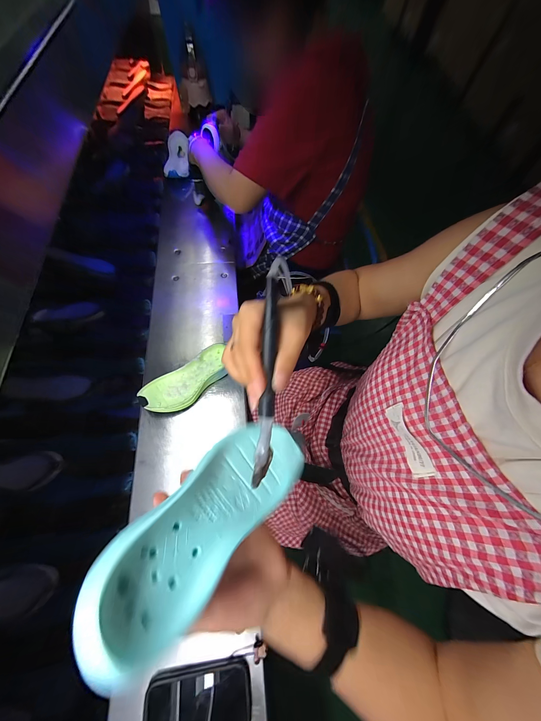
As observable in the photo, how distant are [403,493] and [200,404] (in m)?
0.451

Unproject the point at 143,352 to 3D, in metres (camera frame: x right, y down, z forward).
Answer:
(-0.362, -0.024, 0.680)

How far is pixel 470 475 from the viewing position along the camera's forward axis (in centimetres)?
17.5

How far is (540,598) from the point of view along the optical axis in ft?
0.440

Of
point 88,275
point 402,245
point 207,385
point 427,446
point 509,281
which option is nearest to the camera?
point 509,281

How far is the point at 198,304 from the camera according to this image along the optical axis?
676 mm

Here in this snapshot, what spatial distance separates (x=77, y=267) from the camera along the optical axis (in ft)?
2.353

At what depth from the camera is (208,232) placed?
82.7cm

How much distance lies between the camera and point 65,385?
1.920 ft

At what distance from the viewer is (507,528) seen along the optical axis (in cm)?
15.1

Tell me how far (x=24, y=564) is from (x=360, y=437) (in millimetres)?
634

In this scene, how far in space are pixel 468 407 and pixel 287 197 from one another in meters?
0.696

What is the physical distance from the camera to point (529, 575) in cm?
14.0

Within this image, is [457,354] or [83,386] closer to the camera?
[457,354]

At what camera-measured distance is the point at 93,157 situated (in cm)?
96.2

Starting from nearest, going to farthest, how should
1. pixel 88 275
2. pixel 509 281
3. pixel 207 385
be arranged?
pixel 509 281 → pixel 207 385 → pixel 88 275

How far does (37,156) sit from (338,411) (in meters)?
1.020

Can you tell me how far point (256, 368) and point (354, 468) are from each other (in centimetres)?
22.6

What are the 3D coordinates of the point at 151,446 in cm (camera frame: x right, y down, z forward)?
(-25.5, 18.4, 51.0)

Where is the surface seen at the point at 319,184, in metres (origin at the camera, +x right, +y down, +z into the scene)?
(0.134, -0.486, 0.660)

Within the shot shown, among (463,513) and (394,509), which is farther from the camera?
(394,509)

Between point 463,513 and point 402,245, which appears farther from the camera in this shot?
point 402,245

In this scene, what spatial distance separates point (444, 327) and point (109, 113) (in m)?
1.814
